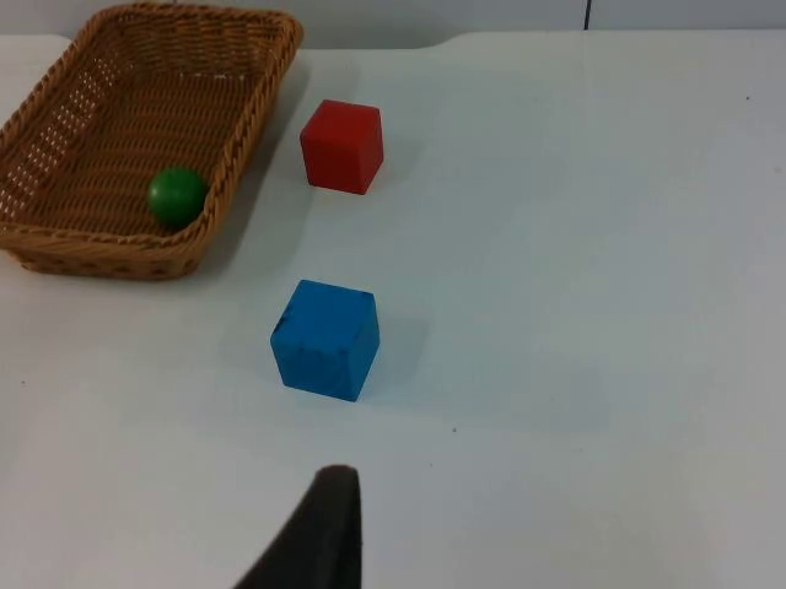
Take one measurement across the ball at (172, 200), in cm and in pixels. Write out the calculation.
True size ≈ 4.4 cm
Opposite edges: (154, 218), (198, 175)
Size in pixels = √((198 - 154)² + (218 - 175)²) = 62 px
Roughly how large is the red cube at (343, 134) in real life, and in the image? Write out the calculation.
True size ≈ 6.6 cm
Opposite edges: (334, 189), (349, 103)
Size in pixels = √((349 - 334)² + (189 - 103)²) = 87 px
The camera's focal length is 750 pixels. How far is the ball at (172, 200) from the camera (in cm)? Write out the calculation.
Depth = focal length × true size / size in pixels = 750 × 4.4 / 62 = 53.2 cm
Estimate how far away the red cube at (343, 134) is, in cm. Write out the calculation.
Depth = focal length × true size / size in pixels = 750 × 6.6 / 87 = 56.9 cm
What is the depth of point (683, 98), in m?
0.64
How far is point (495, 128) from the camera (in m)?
0.63
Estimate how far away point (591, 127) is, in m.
0.62
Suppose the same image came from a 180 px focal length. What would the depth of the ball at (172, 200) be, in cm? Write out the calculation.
Depth = focal length × true size / size in pixels = 180 × 4.4 / 62 = 12.8 cm
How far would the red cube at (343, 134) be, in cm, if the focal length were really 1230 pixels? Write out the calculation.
Depth = focal length × true size / size in pixels = 1230 × 6.6 / 87 = 93.3 cm
